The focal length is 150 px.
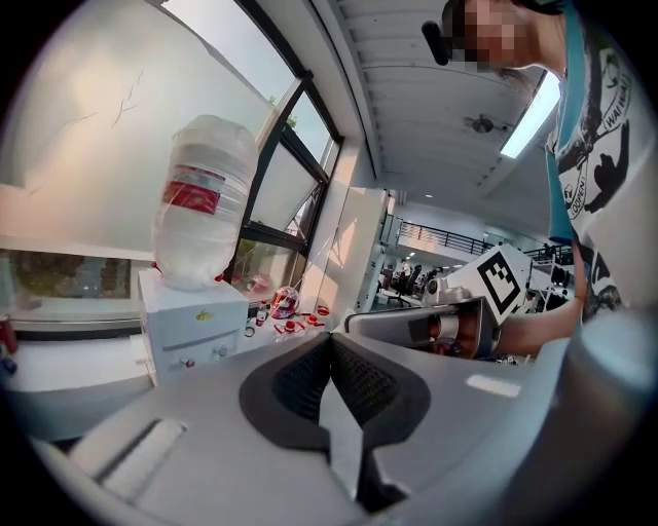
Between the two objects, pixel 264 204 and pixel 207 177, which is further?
pixel 264 204

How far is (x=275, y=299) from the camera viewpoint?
1322 mm

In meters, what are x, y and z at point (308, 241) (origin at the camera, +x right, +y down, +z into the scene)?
(-0.244, -0.213, 1.682)

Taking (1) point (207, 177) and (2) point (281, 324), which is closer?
(1) point (207, 177)

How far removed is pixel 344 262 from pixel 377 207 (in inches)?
25.60

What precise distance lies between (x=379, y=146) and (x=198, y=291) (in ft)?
8.684

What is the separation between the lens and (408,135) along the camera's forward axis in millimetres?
1570

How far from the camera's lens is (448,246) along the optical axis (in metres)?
5.815

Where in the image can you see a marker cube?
(503, 276)

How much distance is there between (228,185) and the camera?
327 mm

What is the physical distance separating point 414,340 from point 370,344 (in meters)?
0.062

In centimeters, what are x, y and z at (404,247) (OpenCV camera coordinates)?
(318.1, -62.1, 637.6)

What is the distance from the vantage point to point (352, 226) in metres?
1.567

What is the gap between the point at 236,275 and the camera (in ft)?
4.488

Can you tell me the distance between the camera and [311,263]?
5.565 ft

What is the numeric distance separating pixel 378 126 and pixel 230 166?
85.91 inches

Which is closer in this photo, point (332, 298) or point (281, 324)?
point (281, 324)

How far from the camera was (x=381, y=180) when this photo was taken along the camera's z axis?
267.1 cm
